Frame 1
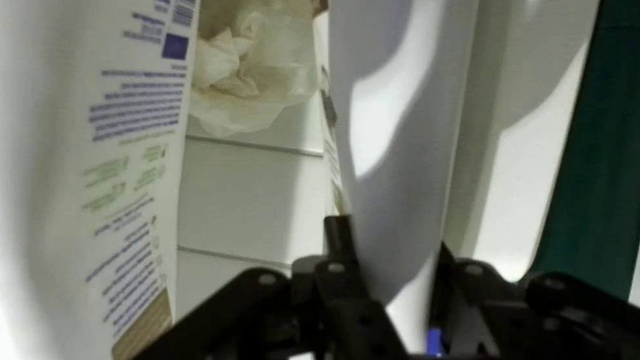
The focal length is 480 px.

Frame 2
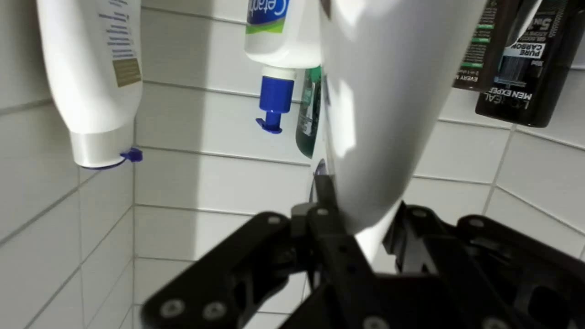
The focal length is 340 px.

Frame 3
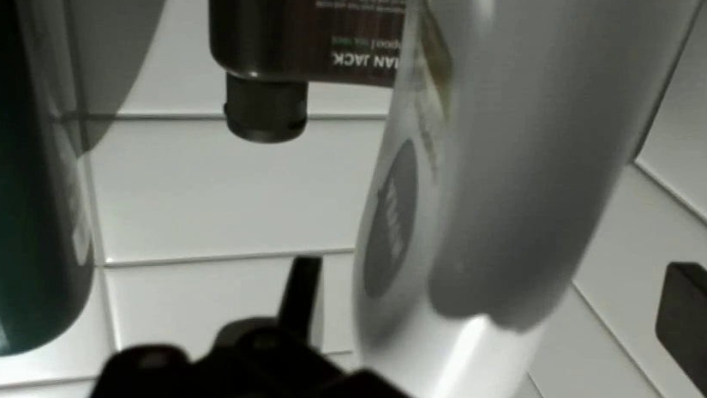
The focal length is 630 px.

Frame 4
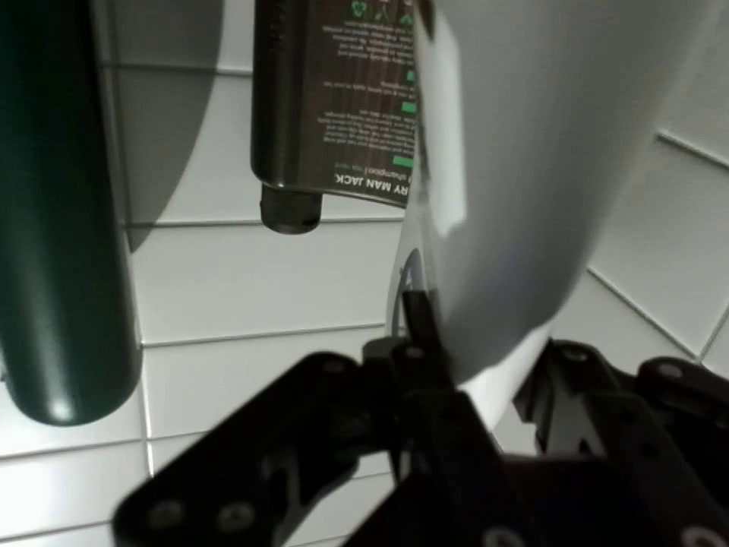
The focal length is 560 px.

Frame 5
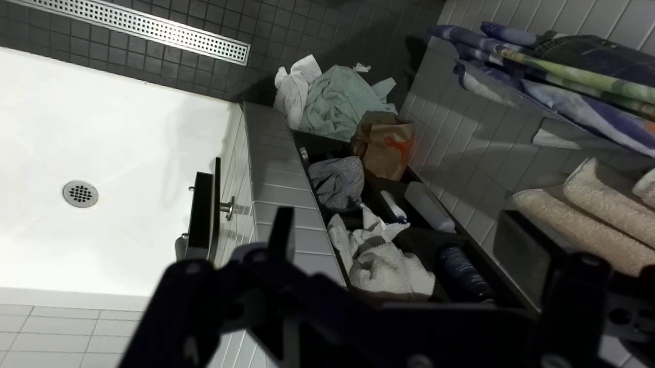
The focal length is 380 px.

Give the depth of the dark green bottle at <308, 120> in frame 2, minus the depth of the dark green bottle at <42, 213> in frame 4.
15.2 cm.

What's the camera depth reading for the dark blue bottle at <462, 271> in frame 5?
~91.0 cm.

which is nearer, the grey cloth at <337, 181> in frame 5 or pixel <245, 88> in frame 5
The grey cloth at <337, 181> in frame 5.

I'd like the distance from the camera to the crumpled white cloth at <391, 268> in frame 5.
~72.7 cm.

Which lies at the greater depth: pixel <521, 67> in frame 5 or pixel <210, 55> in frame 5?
Pixel <210, 55> in frame 5.

